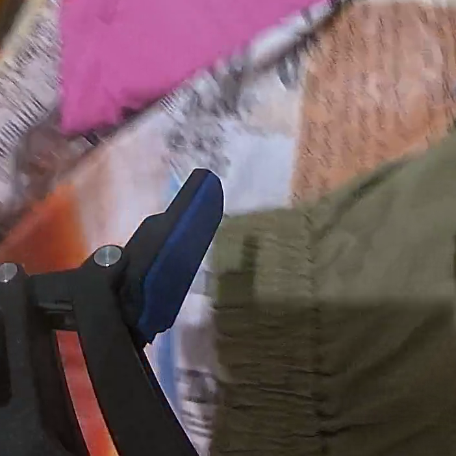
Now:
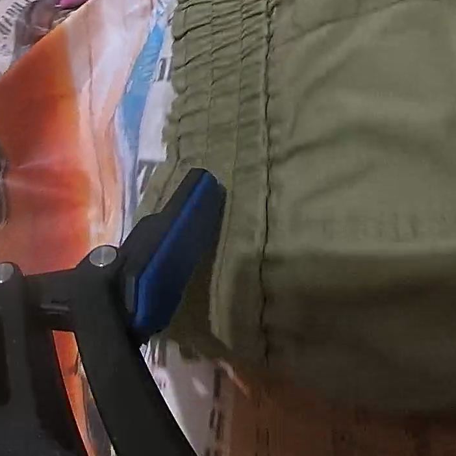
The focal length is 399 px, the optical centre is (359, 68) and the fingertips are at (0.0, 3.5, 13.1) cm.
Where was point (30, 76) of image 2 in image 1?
[38, 244]
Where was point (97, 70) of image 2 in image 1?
[109, 232]
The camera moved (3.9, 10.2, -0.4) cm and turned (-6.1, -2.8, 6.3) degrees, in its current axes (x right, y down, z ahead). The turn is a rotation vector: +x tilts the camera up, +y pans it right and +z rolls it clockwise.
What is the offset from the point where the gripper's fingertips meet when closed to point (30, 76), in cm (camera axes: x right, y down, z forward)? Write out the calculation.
In image 1: (38, 244)
Lens distortion: too large to triangulate
Depth ≈ 19.9 cm
Right of the camera ≈ -21.9 cm
Down from the camera ≈ 0.6 cm
Offset = (right, down, depth) - fingertips = (-21.9, 0.6, 19.9) - (0.0, 3.5, 13.1) = (-21.9, -2.9, 6.8) cm
Between the fingers? no
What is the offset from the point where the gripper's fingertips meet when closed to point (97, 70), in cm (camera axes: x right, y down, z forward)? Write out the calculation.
In image 1: (109, 232)
Lens distortion: too large to triangulate
Depth ≈ 23.7 cm
Right of the camera ≈ -18.5 cm
Down from the camera ≈ 0.2 cm
Offset = (right, down, depth) - fingertips = (-18.5, 0.2, 23.7) - (0.0, 3.5, 13.1) = (-18.5, -3.3, 10.6) cm
Between the fingers? no
